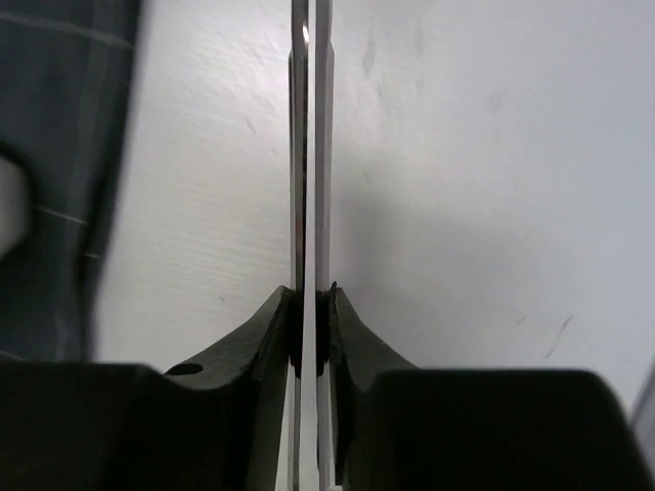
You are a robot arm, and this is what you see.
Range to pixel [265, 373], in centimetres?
About 7.8 cm
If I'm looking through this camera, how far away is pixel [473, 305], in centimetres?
About 20.7 cm
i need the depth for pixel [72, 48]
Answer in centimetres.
About 18.7 cm
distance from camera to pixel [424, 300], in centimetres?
About 20.8 cm
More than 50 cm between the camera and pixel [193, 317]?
No
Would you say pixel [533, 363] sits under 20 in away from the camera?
Yes
